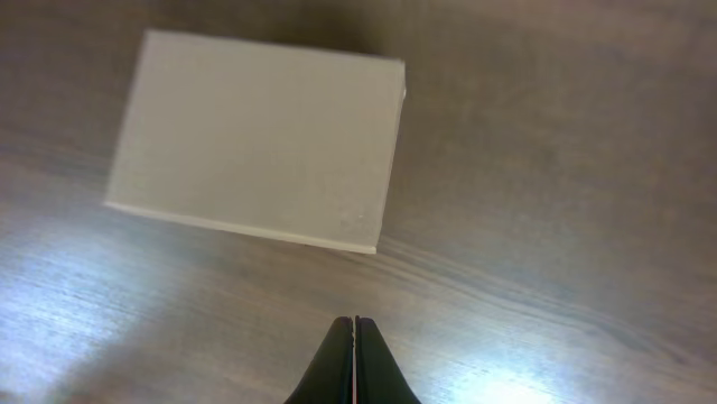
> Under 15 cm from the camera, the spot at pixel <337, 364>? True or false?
True.
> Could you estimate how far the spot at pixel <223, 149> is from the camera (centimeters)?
27.5
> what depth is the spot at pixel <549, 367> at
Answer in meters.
0.374
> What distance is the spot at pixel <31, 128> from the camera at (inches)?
15.5
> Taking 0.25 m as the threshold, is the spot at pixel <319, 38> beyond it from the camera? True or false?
True.
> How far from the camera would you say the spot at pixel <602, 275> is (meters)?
0.361
